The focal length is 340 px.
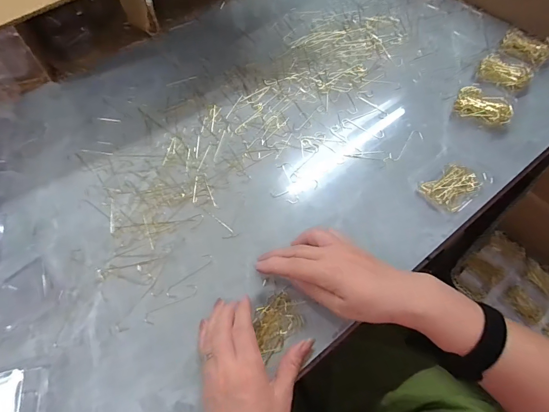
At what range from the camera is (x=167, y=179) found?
18.76 inches

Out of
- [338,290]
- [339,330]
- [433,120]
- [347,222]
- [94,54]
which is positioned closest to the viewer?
[338,290]

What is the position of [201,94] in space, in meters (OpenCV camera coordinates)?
(-0.116, -0.181, 0.547)

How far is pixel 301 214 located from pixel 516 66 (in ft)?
1.293

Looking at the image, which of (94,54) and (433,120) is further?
(94,54)

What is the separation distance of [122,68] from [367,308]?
1.843 ft

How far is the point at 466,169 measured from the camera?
1.393ft

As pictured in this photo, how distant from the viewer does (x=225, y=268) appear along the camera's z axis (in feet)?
1.354

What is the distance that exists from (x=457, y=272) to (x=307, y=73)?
0.552 meters

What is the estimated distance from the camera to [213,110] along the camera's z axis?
524 mm

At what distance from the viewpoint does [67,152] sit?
514 mm

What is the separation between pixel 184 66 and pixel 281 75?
0.174m

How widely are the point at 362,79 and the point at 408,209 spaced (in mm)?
237

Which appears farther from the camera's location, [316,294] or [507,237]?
[507,237]

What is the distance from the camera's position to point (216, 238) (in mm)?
429

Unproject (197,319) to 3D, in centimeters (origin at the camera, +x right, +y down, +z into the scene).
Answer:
(-8.4, 12.3, 39.1)

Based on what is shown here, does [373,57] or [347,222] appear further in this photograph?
[373,57]

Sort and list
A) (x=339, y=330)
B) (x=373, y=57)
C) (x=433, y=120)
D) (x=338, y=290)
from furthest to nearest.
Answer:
(x=373, y=57) > (x=433, y=120) > (x=339, y=330) > (x=338, y=290)

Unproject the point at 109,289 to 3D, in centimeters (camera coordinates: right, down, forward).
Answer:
(-19.1, 9.6, 41.7)

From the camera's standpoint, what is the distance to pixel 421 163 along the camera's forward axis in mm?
437

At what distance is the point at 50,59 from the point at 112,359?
0.519 meters

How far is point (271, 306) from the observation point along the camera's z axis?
1.256 ft

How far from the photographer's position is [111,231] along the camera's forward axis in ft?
1.476
